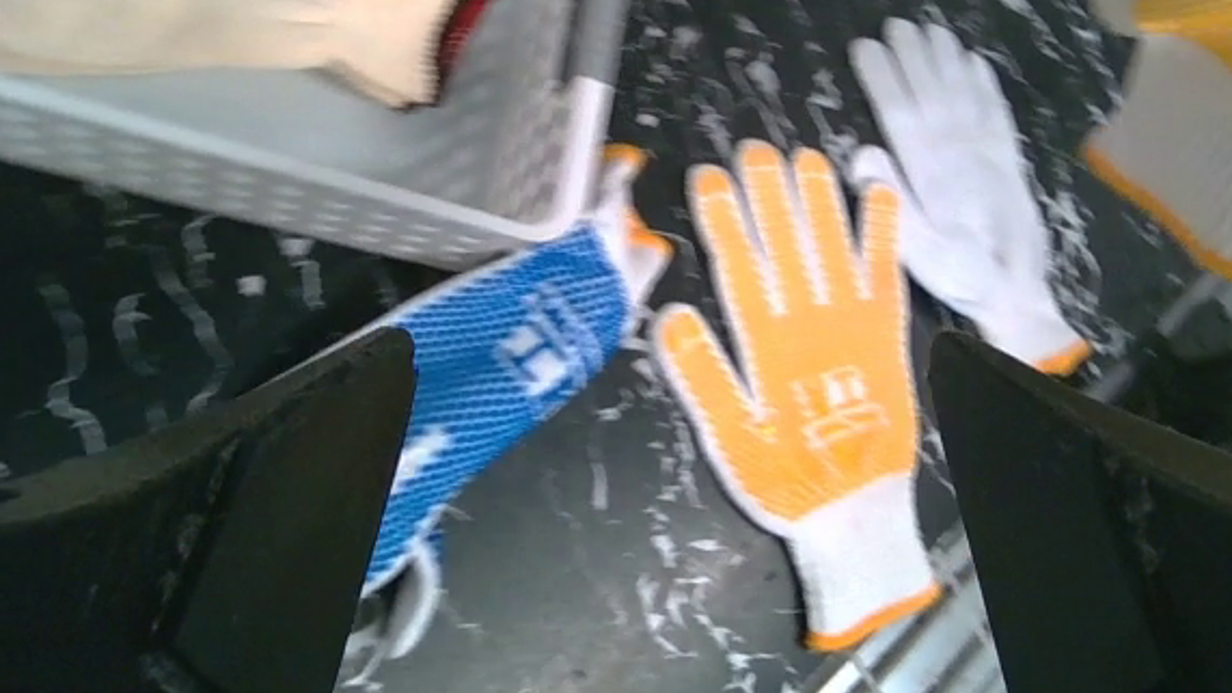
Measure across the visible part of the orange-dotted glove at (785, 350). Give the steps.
Real span ≈ 23.7 cm
Endpoints: (763, 144), (817, 648)
Apparent span = sqrt((817 - 763)^2 + (648 - 144)^2) = 507 px
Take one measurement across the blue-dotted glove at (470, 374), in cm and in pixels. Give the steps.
Real span ≈ 6.6 cm
Endpoints: (386, 317), (540, 421)
Apparent span = sqrt((540 - 386)^2 + (421 - 317)^2) = 186 px
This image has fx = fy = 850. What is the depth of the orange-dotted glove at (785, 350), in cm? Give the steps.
Distance from the camera = focal length * real span / apparent span = 850 * 23.7 / 507 = 39.7 cm
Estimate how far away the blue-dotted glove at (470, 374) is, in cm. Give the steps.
Distance from the camera = focal length * real span / apparent span = 850 * 6.6 / 186 = 30.2 cm
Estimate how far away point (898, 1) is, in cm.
52.3
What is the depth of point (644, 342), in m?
0.374
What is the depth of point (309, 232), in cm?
30.6
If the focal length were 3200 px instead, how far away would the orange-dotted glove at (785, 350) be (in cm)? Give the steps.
Distance from the camera = focal length * real span / apparent span = 3200 * 23.7 / 507 = 149.6 cm
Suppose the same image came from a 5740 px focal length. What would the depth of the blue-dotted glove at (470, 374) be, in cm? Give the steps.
Distance from the camera = focal length * real span / apparent span = 5740 * 6.6 / 186 = 203.7 cm
